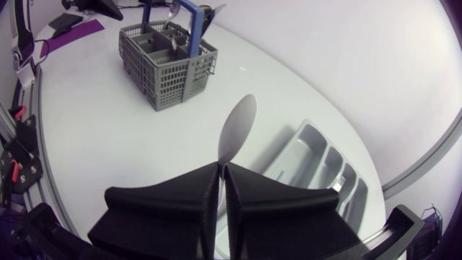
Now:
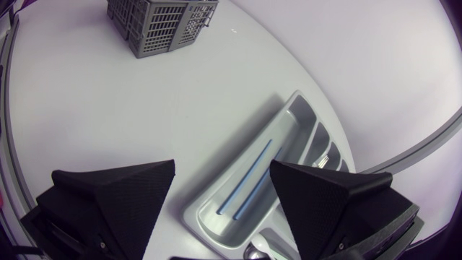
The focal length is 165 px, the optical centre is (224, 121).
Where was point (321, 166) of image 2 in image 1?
[337, 187]
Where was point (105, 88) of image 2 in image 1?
[131, 139]
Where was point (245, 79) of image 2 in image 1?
[255, 116]
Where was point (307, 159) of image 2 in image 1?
[320, 184]
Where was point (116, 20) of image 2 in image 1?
[133, 76]
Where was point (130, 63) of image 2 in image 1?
[149, 115]
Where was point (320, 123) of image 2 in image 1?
[331, 148]
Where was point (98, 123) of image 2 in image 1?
[128, 168]
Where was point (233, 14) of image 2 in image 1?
[241, 49]
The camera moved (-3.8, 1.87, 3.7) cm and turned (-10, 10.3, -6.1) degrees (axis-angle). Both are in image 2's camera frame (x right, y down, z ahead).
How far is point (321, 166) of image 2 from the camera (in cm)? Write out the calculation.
In image 1: (337, 187)
Lens distortion: too large to triangulate
Estimated depth ≈ 35.4 cm
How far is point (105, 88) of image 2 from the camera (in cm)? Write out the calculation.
In image 1: (131, 139)
Lens distortion: too large to triangulate
Estimated depth ≈ 19.6 cm
